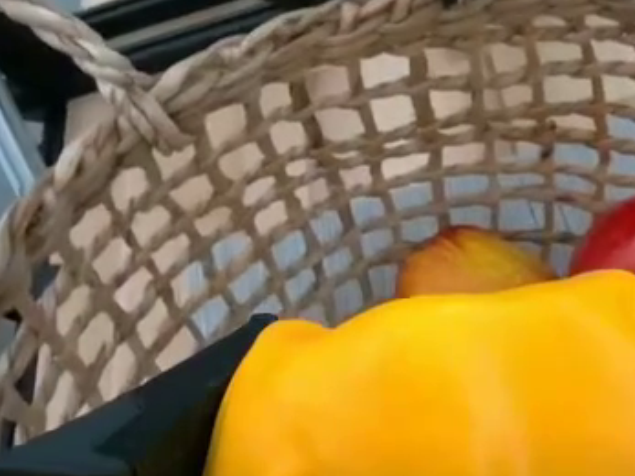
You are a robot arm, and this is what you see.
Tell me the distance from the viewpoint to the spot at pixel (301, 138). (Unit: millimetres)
263 mm.

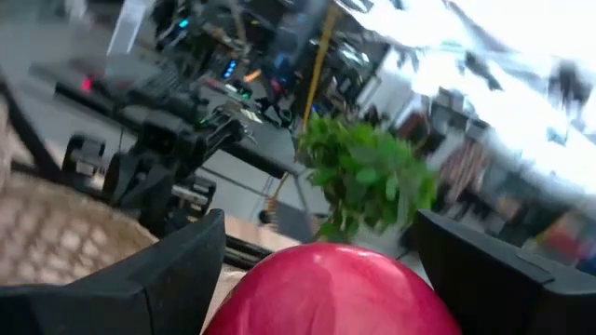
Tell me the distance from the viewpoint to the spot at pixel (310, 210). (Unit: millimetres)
3198 mm.

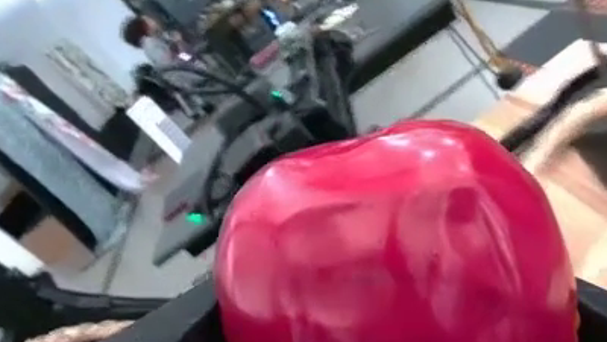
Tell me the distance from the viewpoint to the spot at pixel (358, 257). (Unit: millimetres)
73 mm.

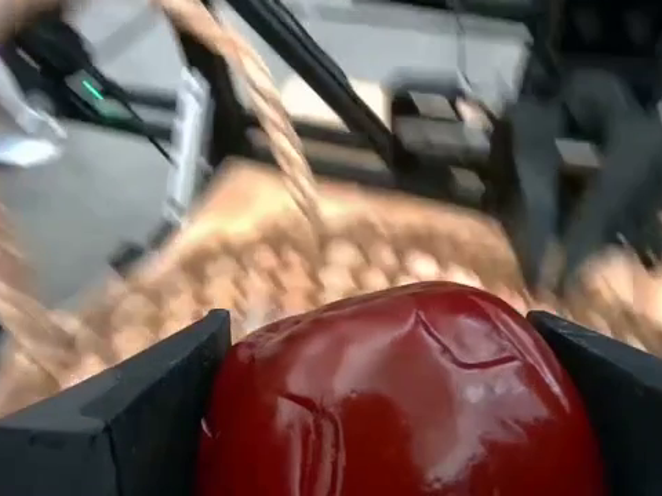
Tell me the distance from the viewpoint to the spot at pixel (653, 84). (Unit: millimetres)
185 mm.

